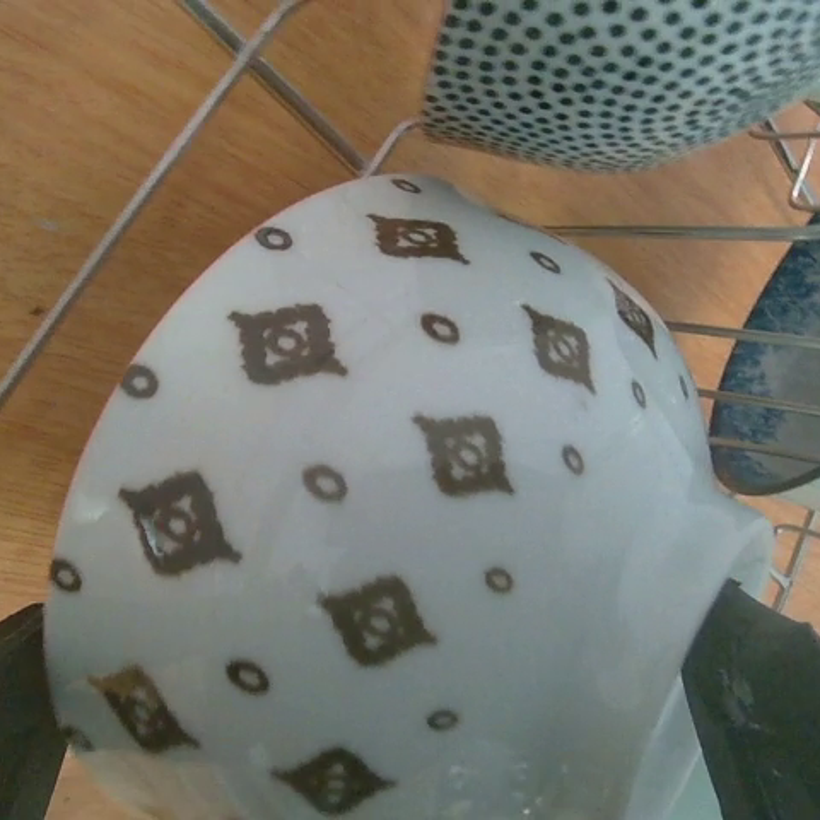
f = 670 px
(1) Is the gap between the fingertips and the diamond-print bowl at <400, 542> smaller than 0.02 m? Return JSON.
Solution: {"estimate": false}
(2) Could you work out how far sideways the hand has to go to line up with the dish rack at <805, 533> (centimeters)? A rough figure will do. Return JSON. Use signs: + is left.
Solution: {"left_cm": -18}
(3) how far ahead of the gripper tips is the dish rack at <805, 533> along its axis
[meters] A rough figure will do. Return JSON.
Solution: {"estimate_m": 0.16}
